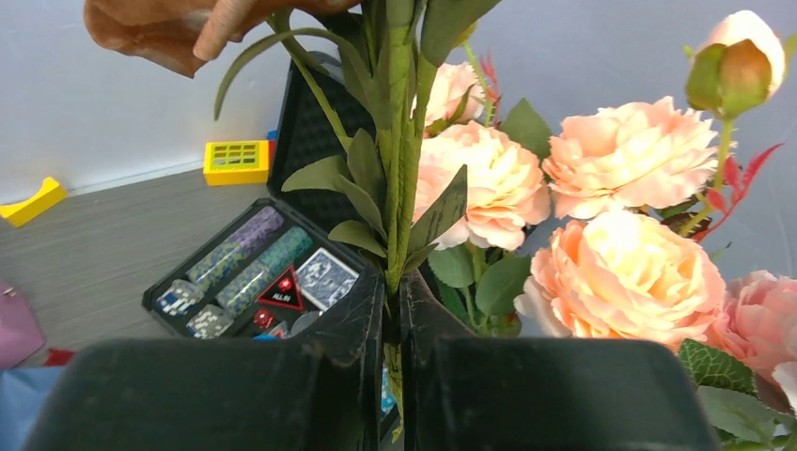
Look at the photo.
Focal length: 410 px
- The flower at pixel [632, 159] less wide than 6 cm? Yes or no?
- Yes.
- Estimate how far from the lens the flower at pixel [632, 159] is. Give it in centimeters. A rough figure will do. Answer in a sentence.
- The flower at pixel [632, 159] lies at roughly 16 cm from the camera.
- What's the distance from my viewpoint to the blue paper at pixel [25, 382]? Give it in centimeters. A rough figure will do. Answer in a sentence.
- From where the picture was taken, the blue paper at pixel [25, 382] is about 41 cm away.
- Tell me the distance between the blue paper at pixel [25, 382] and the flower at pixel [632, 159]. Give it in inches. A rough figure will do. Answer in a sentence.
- From the blue paper at pixel [25, 382] to the flower at pixel [632, 159] it is 22 in.
